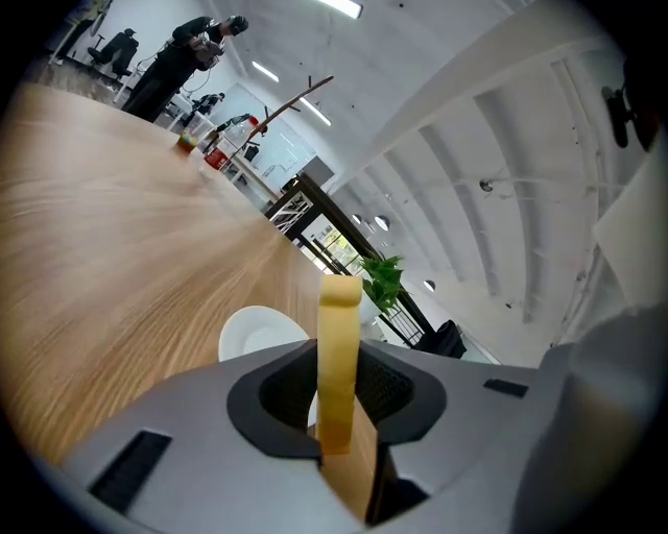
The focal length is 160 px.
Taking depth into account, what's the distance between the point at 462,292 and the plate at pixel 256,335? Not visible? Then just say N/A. 742 centimetres
